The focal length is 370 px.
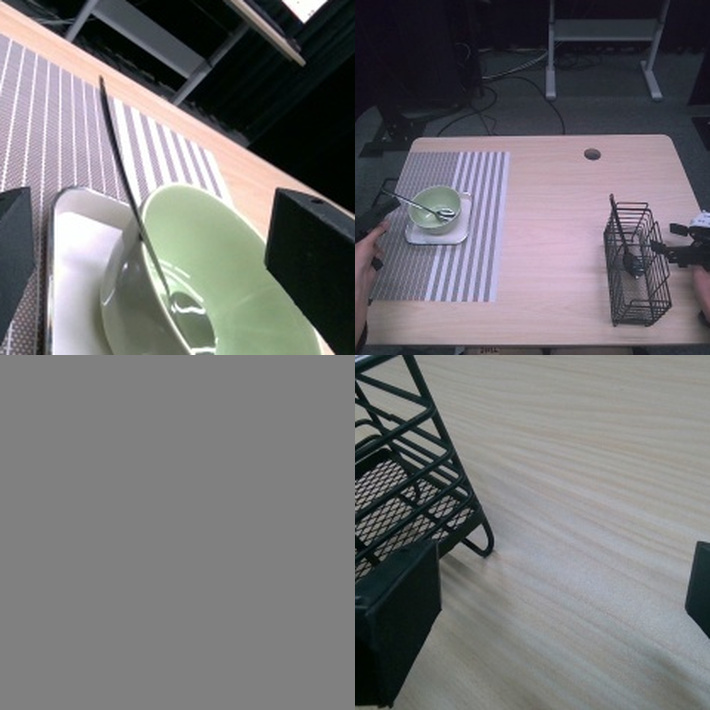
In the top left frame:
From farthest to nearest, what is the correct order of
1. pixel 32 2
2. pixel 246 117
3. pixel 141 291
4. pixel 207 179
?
pixel 246 117, pixel 32 2, pixel 207 179, pixel 141 291

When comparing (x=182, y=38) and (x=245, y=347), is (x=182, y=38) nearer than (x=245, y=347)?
No

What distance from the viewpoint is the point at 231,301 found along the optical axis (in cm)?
23.9

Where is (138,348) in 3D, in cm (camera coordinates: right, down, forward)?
(-1.6, 7.1, 14.9)

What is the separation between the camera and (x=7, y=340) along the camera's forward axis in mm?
153

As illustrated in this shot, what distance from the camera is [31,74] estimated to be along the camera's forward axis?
12.01 inches

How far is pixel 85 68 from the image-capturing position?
385 mm

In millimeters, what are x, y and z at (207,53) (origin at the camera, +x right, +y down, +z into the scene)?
(179, -770, 2366)

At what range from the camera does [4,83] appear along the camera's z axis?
0.884ft

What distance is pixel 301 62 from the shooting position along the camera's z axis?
184.8 cm

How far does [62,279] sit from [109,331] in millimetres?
43

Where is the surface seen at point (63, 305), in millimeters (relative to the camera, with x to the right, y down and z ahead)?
(-58, 66, 181)

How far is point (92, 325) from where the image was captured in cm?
18.6

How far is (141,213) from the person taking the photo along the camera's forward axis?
165mm

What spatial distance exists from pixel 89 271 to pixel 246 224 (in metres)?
0.100

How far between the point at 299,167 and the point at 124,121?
158.2 cm

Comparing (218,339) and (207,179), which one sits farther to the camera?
(207,179)

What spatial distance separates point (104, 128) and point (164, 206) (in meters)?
0.156

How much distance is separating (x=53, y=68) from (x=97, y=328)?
24.8cm

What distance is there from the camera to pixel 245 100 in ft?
9.109

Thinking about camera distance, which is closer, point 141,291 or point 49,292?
point 141,291

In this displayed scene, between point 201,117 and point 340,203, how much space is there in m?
1.196

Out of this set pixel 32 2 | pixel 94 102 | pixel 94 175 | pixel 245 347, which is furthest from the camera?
pixel 32 2
